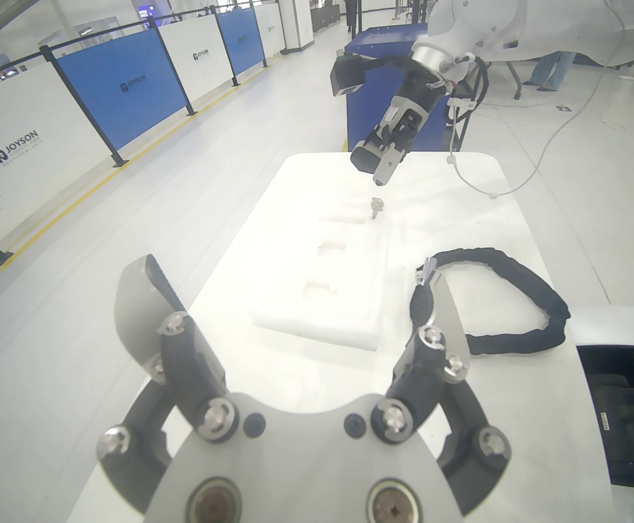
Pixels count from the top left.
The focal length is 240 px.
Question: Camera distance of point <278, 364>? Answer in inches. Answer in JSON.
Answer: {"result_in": 13.6}

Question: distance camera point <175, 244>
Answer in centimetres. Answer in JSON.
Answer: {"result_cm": 153.3}

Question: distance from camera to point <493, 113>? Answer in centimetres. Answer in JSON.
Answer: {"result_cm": 209.2}

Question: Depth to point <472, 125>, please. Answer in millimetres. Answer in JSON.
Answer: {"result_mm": 1990}

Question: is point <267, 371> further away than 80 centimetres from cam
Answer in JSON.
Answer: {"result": false}

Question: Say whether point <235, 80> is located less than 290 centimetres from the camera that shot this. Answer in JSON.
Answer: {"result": false}

